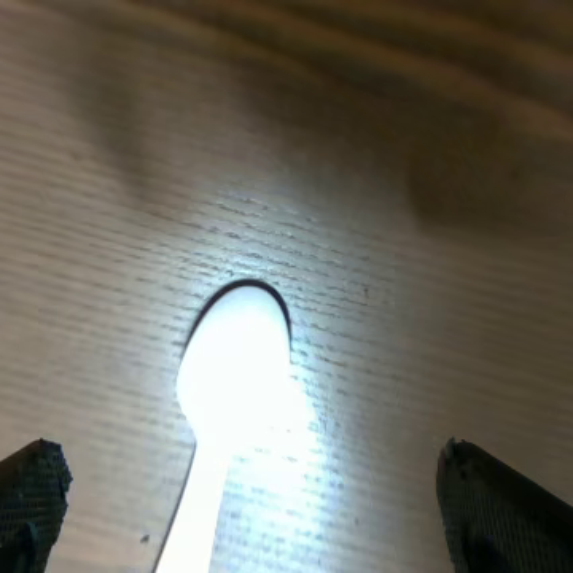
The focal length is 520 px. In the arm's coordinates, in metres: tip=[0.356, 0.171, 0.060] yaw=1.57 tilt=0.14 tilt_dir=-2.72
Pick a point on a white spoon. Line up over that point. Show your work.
White spoon: at (236, 358)
Going straight down, the gripper lands at: (255, 328)
Gap right in the picture ~ -0.005 m
Gap up in the picture ~ -0.011 m
Picture right, in the arm's axes = (cos(yaw), sin(yaw)) = (cos(1.57), sin(1.57)) = (0.001, 1.000)
Picture up, in the arm's axes = (-sin(yaw), cos(yaw)) = (-1.000, 0.001)
Move = gap right * picture right + gap up * picture up = -0.005 * (0.001, 1.000) + (-0.011) * (-1.000, 0.001) = (0.011, -0.005) m
Target = tip + move = (0.356, 0.171) + (0.011, -0.005) = (0.367, 0.166) m
Length of the move = sqrt(0.011**2 + (-0.005)**2) = 0.012 m
Lined up before moving (within 0.02 m)? 0.012 < 0.02, so yes
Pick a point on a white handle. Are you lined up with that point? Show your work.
White handle: at (194, 538)
Going straight down, the gripper lands at: (255, 328)
Gap right in the picture ~ -0.021 m
Gap up in the picture ~ -0.089 m
Picture right, in the arm's axes = (cos(yaw), sin(yaw)) = (cos(1.57), sin(1.57)) = (0.001, 1.000)
Picture up, in the arm's axes = (-sin(yaw), cos(yaw)) = (-1.000, 0.001)
Move = gap right * picture right + gap up * picture up = -0.021 * (0.001, 1.000) + (-0.089) * (-1.000, 0.001) = (0.089, -0.021) m
Target = tip + move = (0.356, 0.171) + (0.089, -0.021) = (0.445, 0.150) m
Length of the move = sqrt(0.089**2 + (-0.021)**2) = 0.091 m
Lined up (within 0.02 m)? 0.091 >= 0.02, so no
